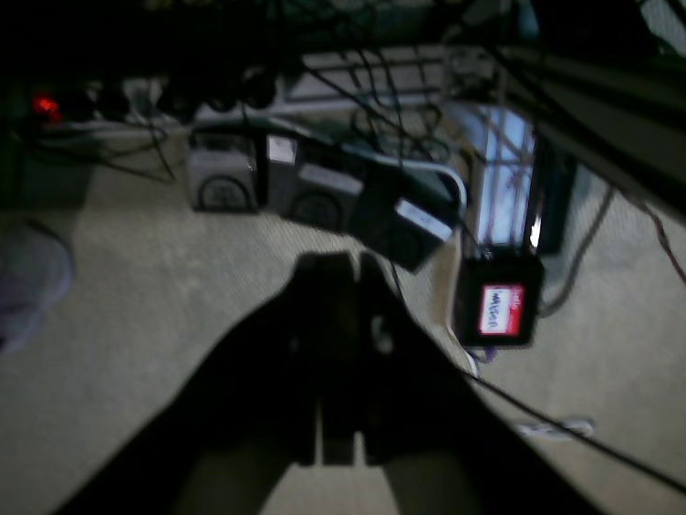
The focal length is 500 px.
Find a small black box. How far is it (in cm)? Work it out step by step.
Location: (498, 309)
Edges: (454, 301), (539, 301)
Apparent size = 539 - 454 = 85 px
Real size ≈ 9.5 cm
Depth = focal length × real size / apparent size = 500 × 9.5 / 85 = 55.9 cm
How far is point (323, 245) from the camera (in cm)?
58.4
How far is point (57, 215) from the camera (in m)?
0.57
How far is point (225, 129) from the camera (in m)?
0.49
